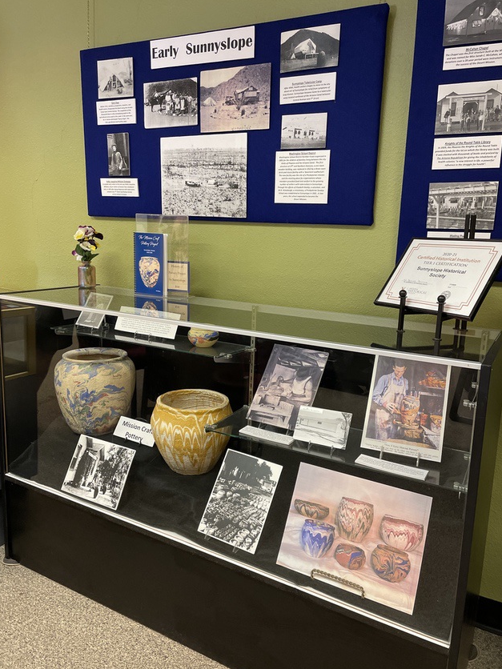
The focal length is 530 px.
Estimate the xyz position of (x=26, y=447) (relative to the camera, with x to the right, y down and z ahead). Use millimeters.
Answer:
(-882, 446, 2104)

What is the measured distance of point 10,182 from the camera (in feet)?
8.77

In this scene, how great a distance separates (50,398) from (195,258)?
31.6 inches

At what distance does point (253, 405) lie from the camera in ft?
5.71

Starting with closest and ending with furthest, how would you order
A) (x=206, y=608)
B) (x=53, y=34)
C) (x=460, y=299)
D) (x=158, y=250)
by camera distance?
(x=460, y=299) → (x=206, y=608) → (x=158, y=250) → (x=53, y=34)

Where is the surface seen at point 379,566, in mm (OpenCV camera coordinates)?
(354, 640, 1473)

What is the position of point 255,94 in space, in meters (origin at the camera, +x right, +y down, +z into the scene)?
(0.02, -0.89, 1.97)

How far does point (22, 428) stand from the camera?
209 centimetres

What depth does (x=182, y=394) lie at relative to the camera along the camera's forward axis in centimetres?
200

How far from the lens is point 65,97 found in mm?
2434

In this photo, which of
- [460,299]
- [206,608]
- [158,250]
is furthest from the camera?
[158,250]

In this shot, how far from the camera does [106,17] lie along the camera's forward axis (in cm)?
226

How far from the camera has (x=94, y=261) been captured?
8.18ft

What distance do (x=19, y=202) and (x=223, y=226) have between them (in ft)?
3.90

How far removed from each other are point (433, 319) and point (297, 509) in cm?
79

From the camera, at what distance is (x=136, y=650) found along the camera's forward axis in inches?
68.6

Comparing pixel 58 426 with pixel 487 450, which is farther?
pixel 58 426

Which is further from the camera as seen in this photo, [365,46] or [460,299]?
[365,46]

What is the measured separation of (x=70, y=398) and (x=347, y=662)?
1279 mm

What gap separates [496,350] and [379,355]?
0.95ft

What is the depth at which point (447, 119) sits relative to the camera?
1686mm

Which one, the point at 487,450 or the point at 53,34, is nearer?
the point at 487,450

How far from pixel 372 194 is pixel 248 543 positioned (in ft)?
4.01
